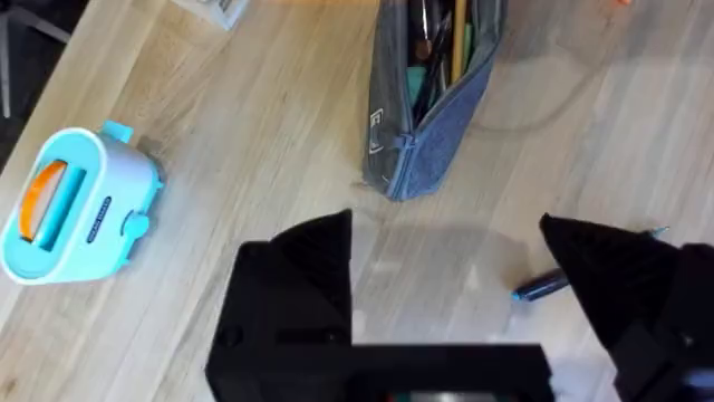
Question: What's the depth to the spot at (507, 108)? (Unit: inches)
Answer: About 15.6 inches

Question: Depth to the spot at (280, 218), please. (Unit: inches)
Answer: About 16.0 inches

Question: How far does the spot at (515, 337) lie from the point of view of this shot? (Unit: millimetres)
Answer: About 369 millimetres

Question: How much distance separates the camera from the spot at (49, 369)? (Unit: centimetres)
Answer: About 41.7 centimetres

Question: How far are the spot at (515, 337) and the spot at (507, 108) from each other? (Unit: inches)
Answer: About 8.5 inches

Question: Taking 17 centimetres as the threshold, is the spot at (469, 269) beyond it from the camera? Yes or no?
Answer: Yes

